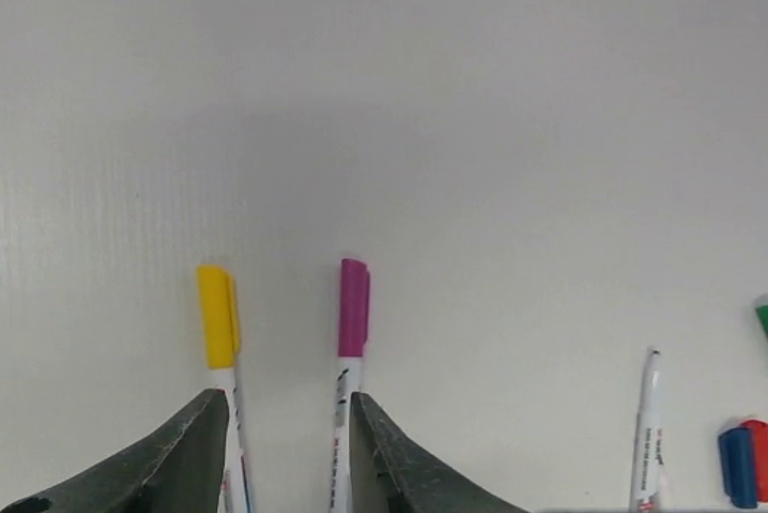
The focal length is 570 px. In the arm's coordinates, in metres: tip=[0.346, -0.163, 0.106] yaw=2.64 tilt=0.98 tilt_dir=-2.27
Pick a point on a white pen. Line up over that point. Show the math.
White pen: at (649, 445)
Where the gripper would land: (257, 398)
Error right in the image ≈ 0.200 m
Error up in the image ≈ -0.025 m
Image right, in the arm's axes = (cos(yaw), sin(yaw)) = (cos(2.64), sin(2.64)) = (-0.877, 0.481)
Image up, in the arm's axes = (-sin(yaw), cos(yaw)) = (-0.481, -0.877)
Move = error right × image right + error up × image up = 0.200 × (-0.877, 0.481) + (-0.025) × (-0.481, -0.877) = (-0.163, 0.118) m
New position = tip + move = (0.346, -0.163) + (-0.163, 0.118) = (0.183, -0.045) m
Length of the move = √((-0.163)² + 0.118²) = 0.201 m
Lined up before the move (within 0.02 m)? 0.201 ≥ 0.02, so no
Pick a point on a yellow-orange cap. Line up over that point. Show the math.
Yellow-orange cap: at (216, 284)
Where the gripper would land: (257, 398)
Error right in the image ≈ -0.018 m
Error up in the image ≈ 0.046 m
Image right, in the arm's axes = (cos(yaw), sin(yaw)) = (cos(2.64), sin(2.64)) = (-0.877, 0.481)
Image up, in the arm's axes = (-sin(yaw), cos(yaw)) = (-0.481, -0.877)
Move = error right × image right + error up × image up = -0.018 × (-0.877, 0.481) + 0.046 × (-0.481, -0.877) = (-0.006, -0.049) m
New position = tip + move = (0.346, -0.163) + (-0.006, -0.049) = (0.340, -0.212) m
Length of the move = √((-0.006)² + (-0.049)²) = 0.049 m
Lined up before the move (within 0.02 m)? 0.049 ≥ 0.02, so no
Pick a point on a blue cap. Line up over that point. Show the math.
Blue cap: at (736, 445)
Where the gripper would land: (257, 398)
Error right in the image ≈ 0.249 m
Error up in the image ≈ -0.025 m
Image right, in the arm's axes = (cos(yaw), sin(yaw)) = (cos(2.64), sin(2.64)) = (-0.877, 0.481)
Image up, in the arm's axes = (-sin(yaw), cos(yaw)) = (-0.481, -0.877)
Move = error right × image right + error up × image up = 0.249 × (-0.877, 0.481) + (-0.025) × (-0.481, -0.877) = (-0.206, 0.142) m
New position = tip + move = (0.346, -0.163) + (-0.206, 0.142) = (0.140, -0.021) m
Length of the move = √((-0.206)² + 0.142²) = 0.250 m
Lined up before the move (within 0.02 m)? 0.250 ≥ 0.02, so no
